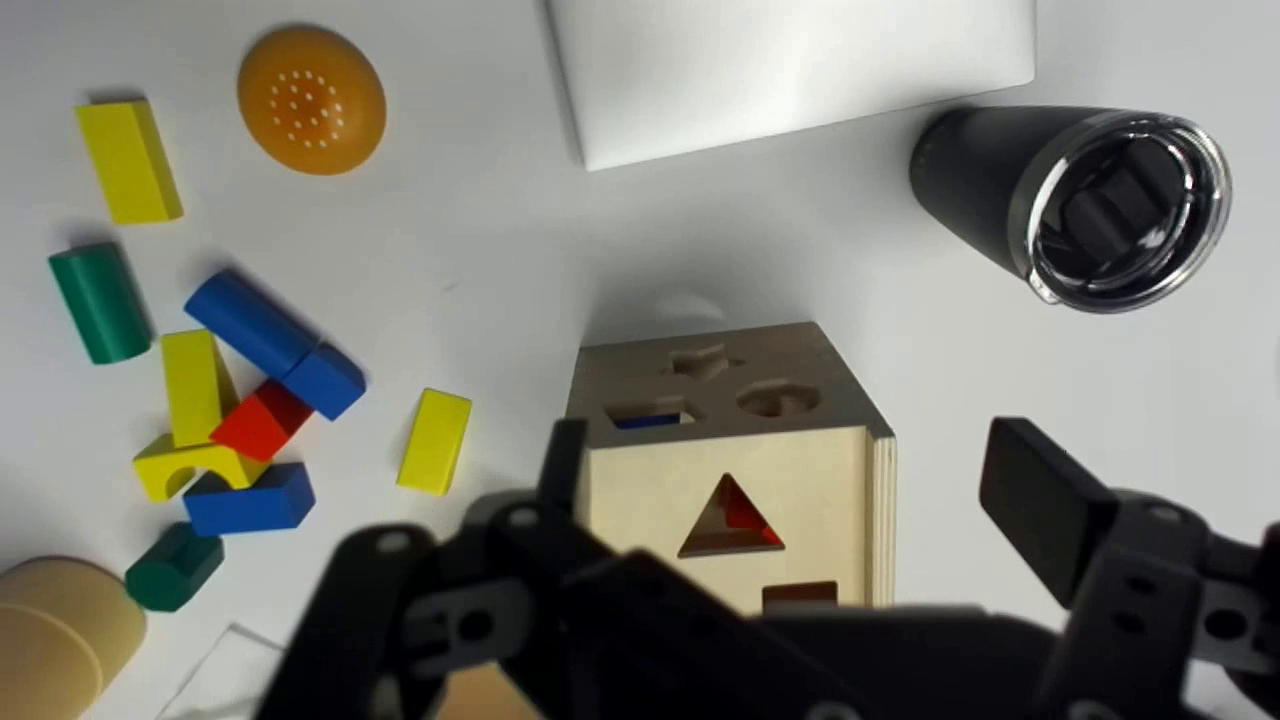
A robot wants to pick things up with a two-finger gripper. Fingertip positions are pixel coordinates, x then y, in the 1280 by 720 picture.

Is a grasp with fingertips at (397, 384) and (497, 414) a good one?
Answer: No

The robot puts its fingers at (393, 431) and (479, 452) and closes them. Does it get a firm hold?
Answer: Yes

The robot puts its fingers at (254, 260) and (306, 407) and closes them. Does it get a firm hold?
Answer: No

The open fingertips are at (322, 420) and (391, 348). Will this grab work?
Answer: No

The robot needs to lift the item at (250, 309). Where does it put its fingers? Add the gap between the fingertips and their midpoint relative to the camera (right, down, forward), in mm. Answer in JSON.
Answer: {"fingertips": [[234, 356], [291, 284]], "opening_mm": 58, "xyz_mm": [-210, -23, 404]}

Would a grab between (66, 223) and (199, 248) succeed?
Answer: No

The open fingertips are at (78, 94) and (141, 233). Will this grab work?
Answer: Yes

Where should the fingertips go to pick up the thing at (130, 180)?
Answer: [[83, 166], [184, 158]]

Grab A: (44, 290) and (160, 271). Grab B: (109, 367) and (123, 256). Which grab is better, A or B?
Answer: A

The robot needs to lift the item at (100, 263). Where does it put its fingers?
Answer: [[51, 315], [179, 311]]

